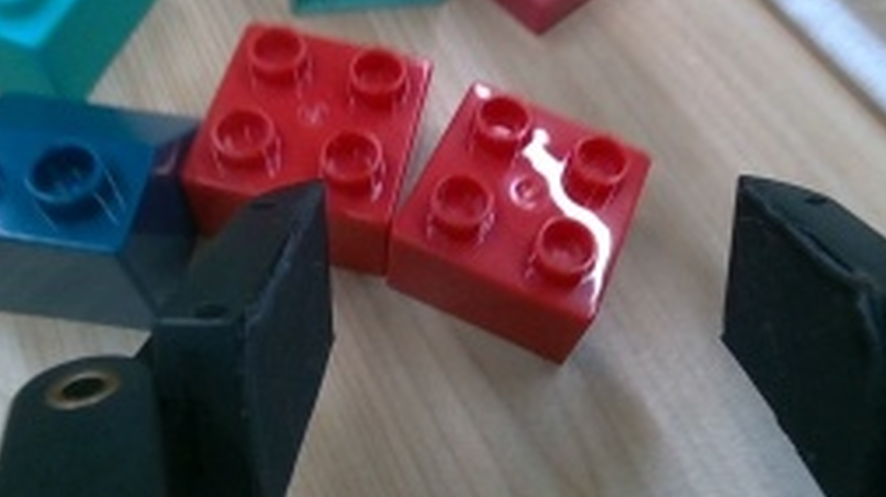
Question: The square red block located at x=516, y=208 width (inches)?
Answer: around 1.2 inches

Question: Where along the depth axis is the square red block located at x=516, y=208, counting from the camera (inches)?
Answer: around 4.5 inches

